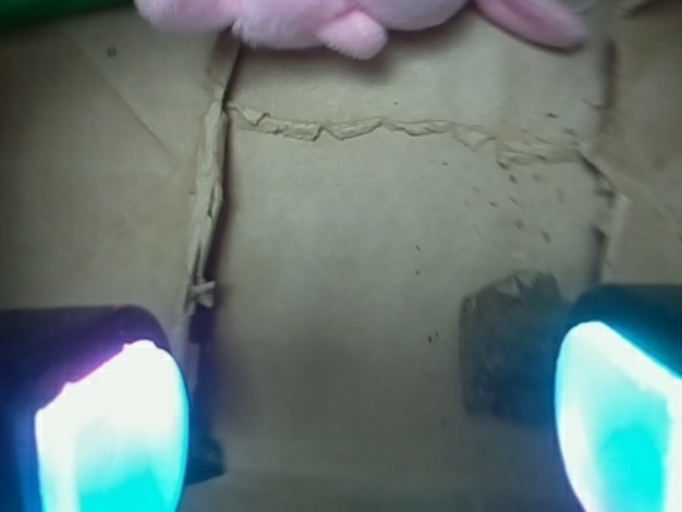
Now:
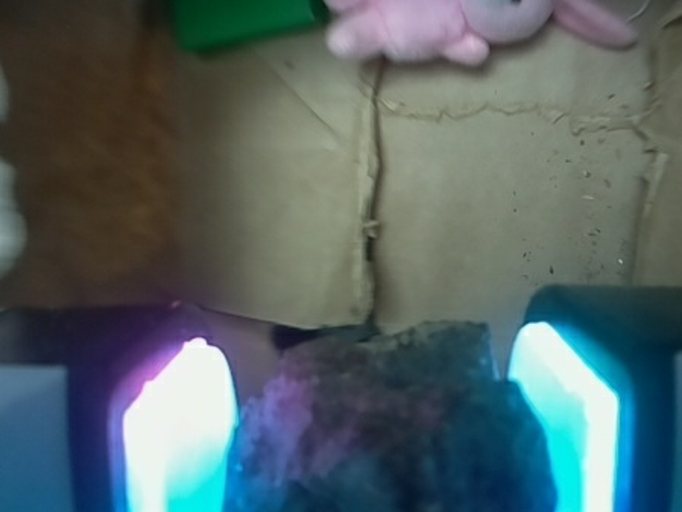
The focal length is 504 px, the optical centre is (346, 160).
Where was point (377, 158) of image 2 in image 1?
[222, 189]
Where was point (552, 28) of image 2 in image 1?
[473, 17]
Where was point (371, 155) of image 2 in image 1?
[214, 185]
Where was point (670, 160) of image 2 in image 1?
[633, 206]
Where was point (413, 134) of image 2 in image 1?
[280, 158]
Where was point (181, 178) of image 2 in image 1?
out of view
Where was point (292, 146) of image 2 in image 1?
[107, 168]
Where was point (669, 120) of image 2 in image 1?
[627, 151]
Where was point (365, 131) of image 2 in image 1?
[211, 150]
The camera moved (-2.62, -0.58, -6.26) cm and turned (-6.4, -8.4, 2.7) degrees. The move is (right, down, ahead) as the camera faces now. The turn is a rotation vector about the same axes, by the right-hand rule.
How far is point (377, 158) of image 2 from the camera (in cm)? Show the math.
Match in image 1: (222, 189)
Lens distortion: small
Corrected for the turn = (222, 189) rotated by (6.4, 8.4, -2.7) degrees = (298, 136)
Shift in x = 298 - 377 = -79 px
Pixels from centre = 298 - 346 = -48 px
Depth = (focal length * move right - pixels from centre * move ahead) / shift = (504 * (-2.62) - (-48) * (-6.26)) / (-79) = (-1320.48 - 300.48) / (-79) = -1620.96 / (-79) = 20.5 cm
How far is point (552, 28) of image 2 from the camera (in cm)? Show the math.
Match in image 1: (473, 17)
Lens distortion: small
Corrected for the turn = (473, 17) rotated by (6.4, 8.4, -2.7) degrees = (553, -64)
Shift in y = -64 - 28 = -92 px
Pixels from centre = -64 - 160 = -224 px
Depth = (focal length * move down - pixels from centre * move ahead) / shift = (504 * (-0.58) - (-224) * (-6.26)) / (-92) = (-292.32 - 1402.24) / (-92) = -1694.56 / (-92) = 18.4 cm
